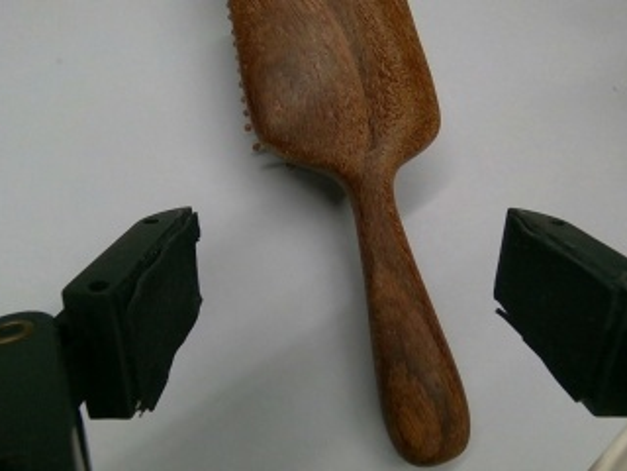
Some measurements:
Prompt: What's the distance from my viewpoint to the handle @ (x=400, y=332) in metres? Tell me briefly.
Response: About 0.146 m.

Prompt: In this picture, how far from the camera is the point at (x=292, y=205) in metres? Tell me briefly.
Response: About 0.189 m.

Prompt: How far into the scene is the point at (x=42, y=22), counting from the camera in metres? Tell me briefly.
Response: About 0.209 m.

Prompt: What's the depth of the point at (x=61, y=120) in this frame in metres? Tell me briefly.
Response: Somewhere near 0.187 m.

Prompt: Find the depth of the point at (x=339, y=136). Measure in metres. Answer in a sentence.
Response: It's about 0.163 m away.

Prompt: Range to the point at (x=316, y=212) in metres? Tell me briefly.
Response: About 0.189 m from the camera.

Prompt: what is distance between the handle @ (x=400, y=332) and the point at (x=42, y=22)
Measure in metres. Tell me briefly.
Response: About 0.222 m apart.

